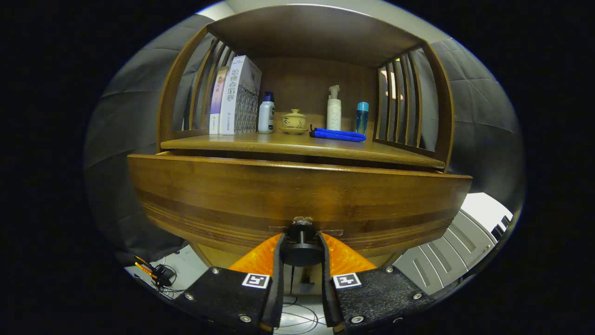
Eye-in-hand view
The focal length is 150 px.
Query: In terms of distance from the camera, by what margin does the point at (206, 98) exceed the point at (419, 223), in millimeters? Number only.
Result: 141
Query: need distance the point at (326, 131) to the point at (333, 222)
In millimeters, please. Number only.
Result: 283
Query: What's the as-the-crow-flies distance from the point at (206, 98) to the point at (420, 217), in millimeters? Number only.
Result: 518
Query: Is the point at (420, 217) more remote from the camera than the point at (186, 135)?
Result: Nope
Query: Quick one: the point at (326, 131) or the point at (319, 197), which is farther out from the camera?
Result: point at (326, 131)
